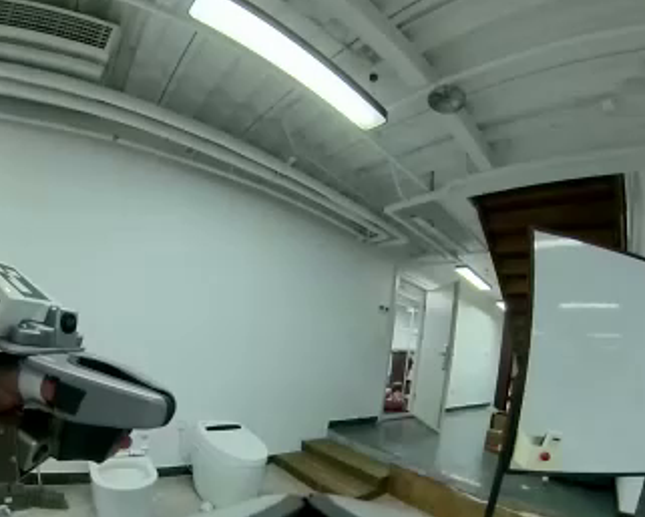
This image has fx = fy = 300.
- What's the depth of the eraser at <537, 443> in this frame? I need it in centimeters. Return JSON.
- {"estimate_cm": 76.4}
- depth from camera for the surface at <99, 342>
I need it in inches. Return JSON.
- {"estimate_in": 70.6}
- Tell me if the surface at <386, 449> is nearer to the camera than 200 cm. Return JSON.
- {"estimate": false}
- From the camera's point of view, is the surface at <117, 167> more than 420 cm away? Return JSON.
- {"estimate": false}
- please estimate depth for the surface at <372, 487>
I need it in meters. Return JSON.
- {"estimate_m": 1.973}
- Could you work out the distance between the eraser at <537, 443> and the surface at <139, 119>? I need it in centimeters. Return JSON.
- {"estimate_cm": 283.1}
